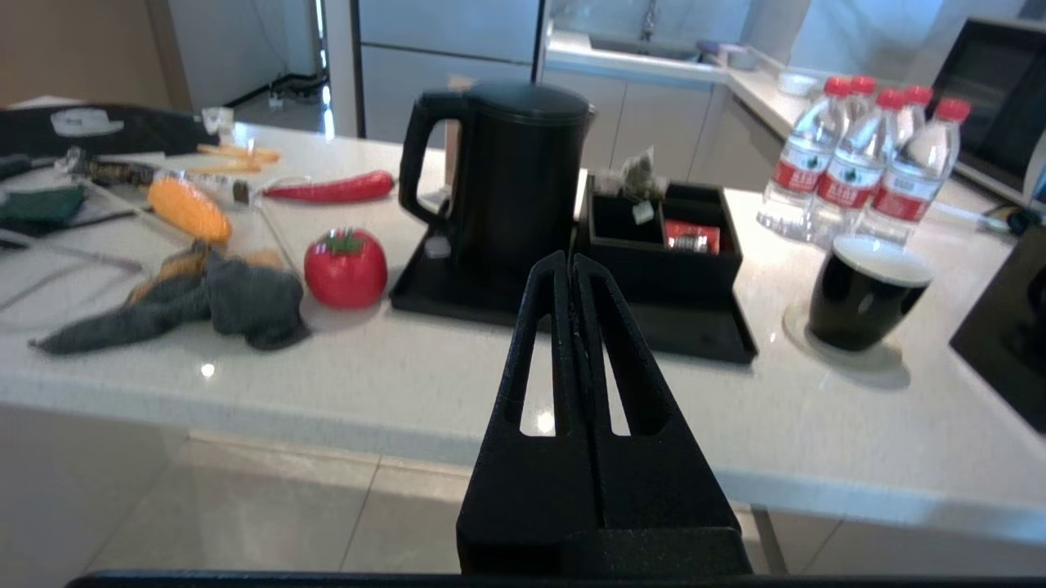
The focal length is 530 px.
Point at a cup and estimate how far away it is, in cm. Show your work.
Position in the image: (873, 280)
Edges: (842, 348), (890, 243)
Size in pixels = √((890 - 842)² + (348 - 243)²) = 115 px
Physical size ≈ 11.8 cm
Distance = focal length × physical size / size in pixels = 530 × 11.8 / 115 = 54.4 cm
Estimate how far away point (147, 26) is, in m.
2.45
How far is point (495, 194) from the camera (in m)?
0.52
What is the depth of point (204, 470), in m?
1.33
